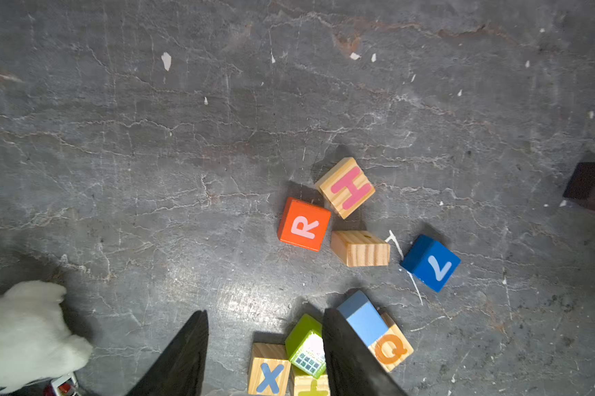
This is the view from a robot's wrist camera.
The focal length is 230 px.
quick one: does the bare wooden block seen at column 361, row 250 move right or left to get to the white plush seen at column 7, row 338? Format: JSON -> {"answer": "left"}
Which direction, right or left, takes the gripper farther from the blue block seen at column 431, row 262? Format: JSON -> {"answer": "left"}
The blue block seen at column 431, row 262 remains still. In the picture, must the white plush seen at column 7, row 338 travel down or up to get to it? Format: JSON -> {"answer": "up"}
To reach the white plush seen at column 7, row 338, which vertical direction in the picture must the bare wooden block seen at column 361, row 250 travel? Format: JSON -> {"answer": "down"}
